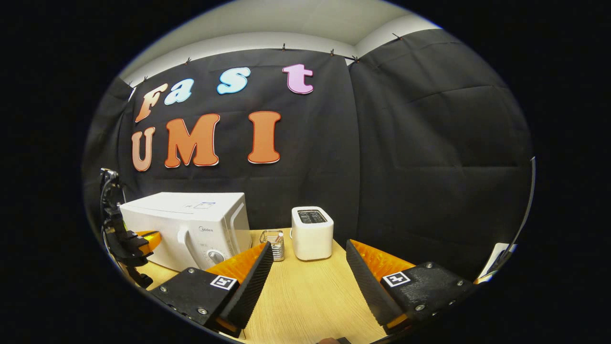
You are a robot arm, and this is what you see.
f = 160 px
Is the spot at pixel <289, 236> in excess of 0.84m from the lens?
no
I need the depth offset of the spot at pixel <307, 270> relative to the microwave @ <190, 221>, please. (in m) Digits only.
0.126
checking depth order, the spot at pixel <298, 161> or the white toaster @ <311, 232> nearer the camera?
white toaster @ <311, 232>
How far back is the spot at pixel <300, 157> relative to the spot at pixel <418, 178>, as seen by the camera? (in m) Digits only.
0.197
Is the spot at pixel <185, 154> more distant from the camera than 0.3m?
yes
